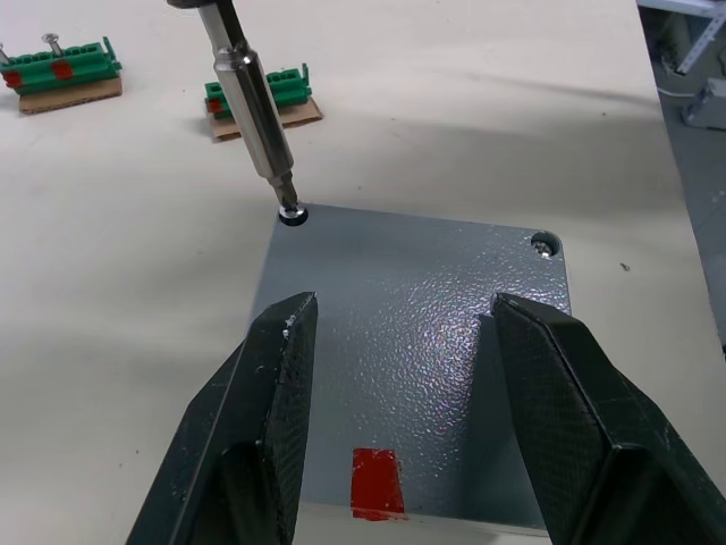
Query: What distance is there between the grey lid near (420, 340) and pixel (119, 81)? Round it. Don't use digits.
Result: twenty-one centimetres
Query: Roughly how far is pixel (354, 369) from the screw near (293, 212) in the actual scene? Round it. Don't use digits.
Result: four centimetres
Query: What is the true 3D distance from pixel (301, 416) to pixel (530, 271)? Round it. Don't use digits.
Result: six centimetres
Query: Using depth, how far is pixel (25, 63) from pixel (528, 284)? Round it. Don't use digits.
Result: twenty-three centimetres
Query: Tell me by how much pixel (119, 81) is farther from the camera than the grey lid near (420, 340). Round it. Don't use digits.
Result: twelve centimetres
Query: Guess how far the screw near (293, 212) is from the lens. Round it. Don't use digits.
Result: eleven centimetres
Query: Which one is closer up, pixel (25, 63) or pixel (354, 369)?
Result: pixel (354, 369)
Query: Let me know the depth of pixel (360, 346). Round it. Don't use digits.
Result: ten centimetres
